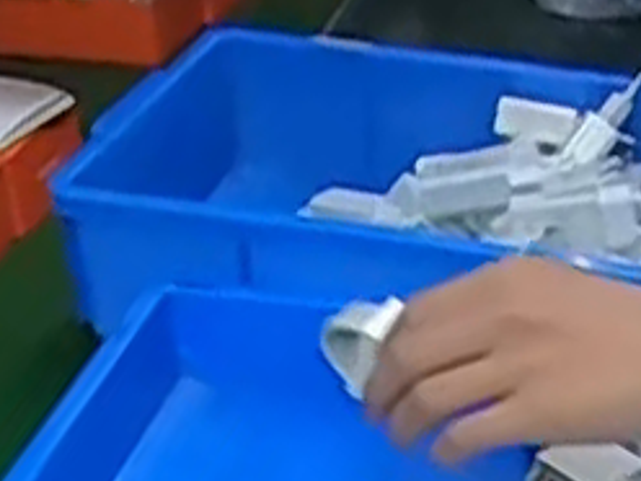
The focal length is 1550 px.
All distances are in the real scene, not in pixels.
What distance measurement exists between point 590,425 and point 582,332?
0.04 metres

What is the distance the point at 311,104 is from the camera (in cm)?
101.8

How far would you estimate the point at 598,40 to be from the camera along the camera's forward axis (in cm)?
139.1

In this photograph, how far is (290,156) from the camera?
103.5cm

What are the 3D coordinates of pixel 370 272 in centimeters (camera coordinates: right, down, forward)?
(2.6, 1.7, 79.6)

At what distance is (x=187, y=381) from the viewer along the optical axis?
81.1 cm

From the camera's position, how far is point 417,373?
61.4 cm

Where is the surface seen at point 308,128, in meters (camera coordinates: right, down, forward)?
(-0.007, -0.074, 1.025)

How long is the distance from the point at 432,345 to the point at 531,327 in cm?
4.0

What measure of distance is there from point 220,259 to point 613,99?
25.4 centimetres

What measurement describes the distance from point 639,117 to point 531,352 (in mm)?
347

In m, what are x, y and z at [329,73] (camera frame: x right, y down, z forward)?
(0.007, -0.107, 1.006)

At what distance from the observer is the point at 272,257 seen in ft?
2.65

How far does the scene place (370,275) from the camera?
79.7 centimetres

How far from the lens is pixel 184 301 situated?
0.80 metres

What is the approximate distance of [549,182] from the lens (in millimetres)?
842
